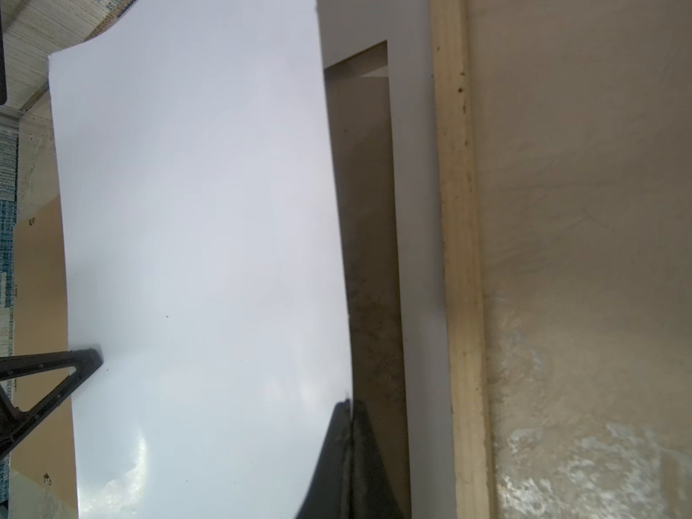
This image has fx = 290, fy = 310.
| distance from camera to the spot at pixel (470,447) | 0.15 meters |
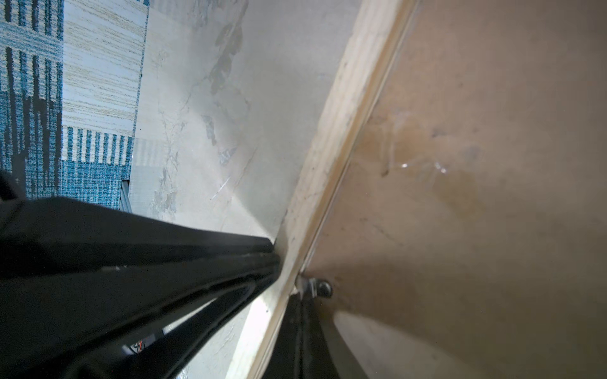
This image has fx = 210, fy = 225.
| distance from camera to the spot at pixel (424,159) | 0.07 meters |
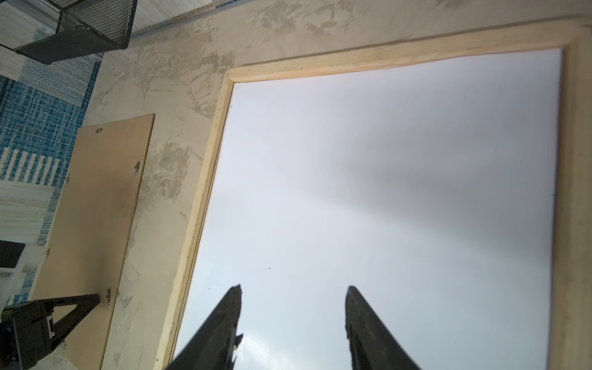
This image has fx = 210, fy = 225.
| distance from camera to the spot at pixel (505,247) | 0.15 meters |
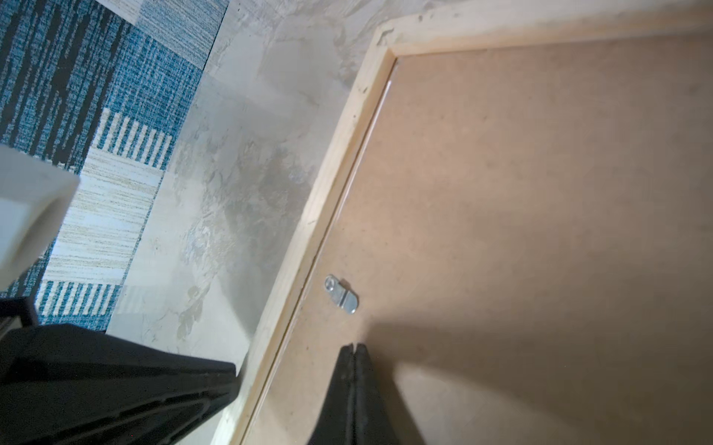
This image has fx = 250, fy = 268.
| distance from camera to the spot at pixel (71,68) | 0.40 meters |
